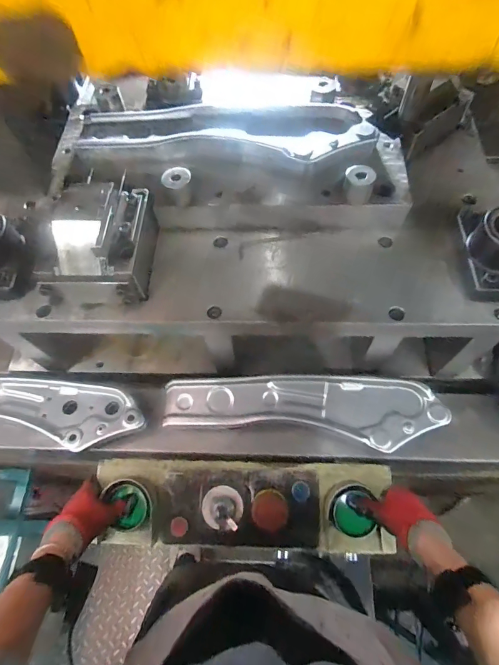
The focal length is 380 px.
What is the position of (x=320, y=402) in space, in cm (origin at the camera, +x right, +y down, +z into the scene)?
(11.5, 11.4, 61.9)

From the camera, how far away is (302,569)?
0.64 meters

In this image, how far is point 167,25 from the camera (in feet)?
0.49

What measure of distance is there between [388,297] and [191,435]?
0.40m

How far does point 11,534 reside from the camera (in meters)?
1.02

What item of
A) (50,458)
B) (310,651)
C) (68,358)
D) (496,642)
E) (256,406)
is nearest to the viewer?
(310,651)

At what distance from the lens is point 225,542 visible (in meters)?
0.62

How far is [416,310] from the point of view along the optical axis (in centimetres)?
53.9

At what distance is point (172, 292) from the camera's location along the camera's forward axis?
1.769ft

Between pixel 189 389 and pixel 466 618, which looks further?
pixel 189 389

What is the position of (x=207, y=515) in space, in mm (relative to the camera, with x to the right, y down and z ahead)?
(-70, 303, 631)

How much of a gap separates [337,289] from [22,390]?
57.4cm

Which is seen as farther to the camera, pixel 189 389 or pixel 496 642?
pixel 189 389

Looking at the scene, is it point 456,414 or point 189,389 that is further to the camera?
point 456,414

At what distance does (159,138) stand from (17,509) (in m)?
1.03

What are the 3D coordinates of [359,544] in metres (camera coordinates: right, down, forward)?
(0.178, 0.341, 0.616)

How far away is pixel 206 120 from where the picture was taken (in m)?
0.60

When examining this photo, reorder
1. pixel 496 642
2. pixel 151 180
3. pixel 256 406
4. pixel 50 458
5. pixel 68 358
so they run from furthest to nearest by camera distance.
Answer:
pixel 50 458 → pixel 68 358 → pixel 256 406 → pixel 151 180 → pixel 496 642

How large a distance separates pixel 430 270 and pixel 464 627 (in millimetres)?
443

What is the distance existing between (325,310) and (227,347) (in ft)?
0.54

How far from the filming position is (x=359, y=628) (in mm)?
294

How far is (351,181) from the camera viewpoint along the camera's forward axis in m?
0.51

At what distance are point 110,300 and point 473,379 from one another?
0.63 meters
